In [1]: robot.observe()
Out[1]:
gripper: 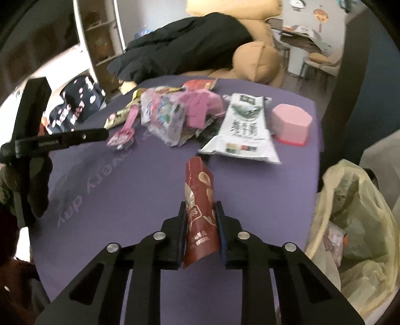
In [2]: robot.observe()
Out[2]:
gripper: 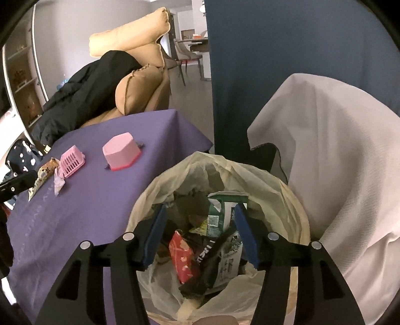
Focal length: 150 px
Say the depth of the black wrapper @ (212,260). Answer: Approximately 0.168 meters.
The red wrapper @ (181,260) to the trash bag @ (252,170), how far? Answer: Approximately 0.158 meters.
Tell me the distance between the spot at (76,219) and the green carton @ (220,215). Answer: Approximately 0.216 meters.
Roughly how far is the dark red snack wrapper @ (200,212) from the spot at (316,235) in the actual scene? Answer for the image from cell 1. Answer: Approximately 0.122 meters.
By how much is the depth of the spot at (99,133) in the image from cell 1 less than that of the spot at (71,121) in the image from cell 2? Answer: 0.274 meters.
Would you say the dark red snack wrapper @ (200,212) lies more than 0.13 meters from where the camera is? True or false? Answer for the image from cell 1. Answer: False.
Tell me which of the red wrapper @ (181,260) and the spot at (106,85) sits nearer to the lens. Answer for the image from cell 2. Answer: The red wrapper @ (181,260).
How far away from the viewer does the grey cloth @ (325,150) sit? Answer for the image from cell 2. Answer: Approximately 0.120 meters.
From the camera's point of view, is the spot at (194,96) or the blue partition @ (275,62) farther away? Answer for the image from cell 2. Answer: The spot at (194,96).
